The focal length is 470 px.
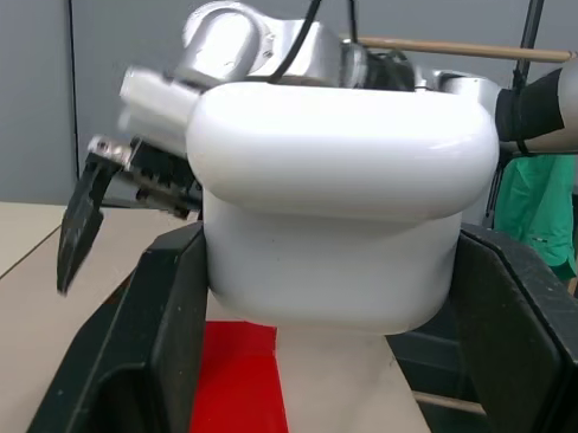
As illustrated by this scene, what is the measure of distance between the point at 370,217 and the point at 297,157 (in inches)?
0.66

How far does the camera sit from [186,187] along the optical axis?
0.27 metres

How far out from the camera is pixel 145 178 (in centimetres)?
25.8

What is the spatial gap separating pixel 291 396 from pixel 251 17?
0.25 m

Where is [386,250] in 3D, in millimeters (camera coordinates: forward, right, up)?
(87, 18, -6)

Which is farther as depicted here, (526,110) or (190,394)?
(526,110)

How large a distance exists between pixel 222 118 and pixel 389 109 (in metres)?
0.03

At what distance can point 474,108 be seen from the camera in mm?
77

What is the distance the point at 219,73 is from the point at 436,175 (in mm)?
204

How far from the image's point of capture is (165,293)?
7.2cm

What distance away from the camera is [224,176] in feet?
0.25

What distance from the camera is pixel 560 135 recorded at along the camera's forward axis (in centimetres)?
33.9

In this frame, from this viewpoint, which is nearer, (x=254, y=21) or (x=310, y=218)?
(x=310, y=218)

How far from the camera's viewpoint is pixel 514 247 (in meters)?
0.08

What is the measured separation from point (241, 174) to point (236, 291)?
1.10 inches

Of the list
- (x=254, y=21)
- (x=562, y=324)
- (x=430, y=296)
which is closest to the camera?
(x=562, y=324)

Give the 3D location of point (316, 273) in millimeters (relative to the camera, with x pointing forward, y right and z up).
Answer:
(90, 5, -11)

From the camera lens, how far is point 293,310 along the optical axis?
3.66 inches

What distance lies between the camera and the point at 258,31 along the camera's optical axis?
28.0 centimetres

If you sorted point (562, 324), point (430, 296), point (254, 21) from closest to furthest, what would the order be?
1. point (562, 324)
2. point (430, 296)
3. point (254, 21)

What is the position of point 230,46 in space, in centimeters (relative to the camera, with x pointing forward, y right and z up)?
(26.6, -3.4, 9.8)

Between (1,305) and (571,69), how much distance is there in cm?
51.4

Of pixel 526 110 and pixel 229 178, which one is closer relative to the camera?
pixel 229 178
